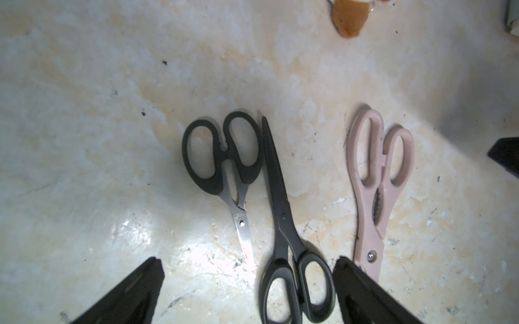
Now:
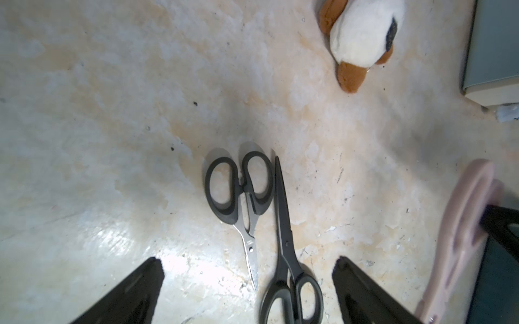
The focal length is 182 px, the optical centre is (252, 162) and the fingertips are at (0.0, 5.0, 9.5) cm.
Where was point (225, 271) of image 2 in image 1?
[215, 248]
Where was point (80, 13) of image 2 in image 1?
out of view
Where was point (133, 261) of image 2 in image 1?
[112, 236]
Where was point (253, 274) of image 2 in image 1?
[247, 251]
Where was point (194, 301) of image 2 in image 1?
[183, 280]
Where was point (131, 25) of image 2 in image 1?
out of view
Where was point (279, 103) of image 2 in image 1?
[263, 57]
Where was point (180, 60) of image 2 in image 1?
[144, 16]
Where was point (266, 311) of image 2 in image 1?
[264, 292]
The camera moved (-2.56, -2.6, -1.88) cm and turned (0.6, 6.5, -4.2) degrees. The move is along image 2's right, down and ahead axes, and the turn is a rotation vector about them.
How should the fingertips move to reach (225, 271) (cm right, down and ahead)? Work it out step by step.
Same point in image 1: (215, 248)
Lens distortion: small
With the camera's turn undone = (215, 248) rotated by (-0.6, -6.5, 4.2) degrees = (186, 249)
Shift in x = 186 - 225 = -39 px
Pixels from centre = 186 - 252 = -66 px
Depth = (focal length * move right - pixels from centre * move ahead) / shift = (182 * (-2.56) - (-66) * (-1.88)) / (-39) = (-465.92 - 124.08) / (-39) = -590 / (-39) = 15.1 cm
Right of the camera ~ -2.3 cm
Down from the camera ~ 8.5 cm
From the fingertips = (right, down, depth) - fingertips = (-2.3, 8.5, 15.1) - (0.0, 5.0, 9.5) = (-2.3, 3.5, 5.6) cm
Between the fingers? no
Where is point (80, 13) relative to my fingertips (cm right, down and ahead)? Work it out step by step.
Same point in image 1: out of view, so can't triangulate
Estimated depth ~ 10.9 cm
Right of the camera ~ -10.3 cm
Down from the camera ~ -8.5 cm
From the fingertips = (right, down, depth) - fingertips = (-10.3, -8.5, 10.9) - (0.0, 5.0, 9.5) = (-10.3, -13.5, 1.4) cm
Between the fingers? no
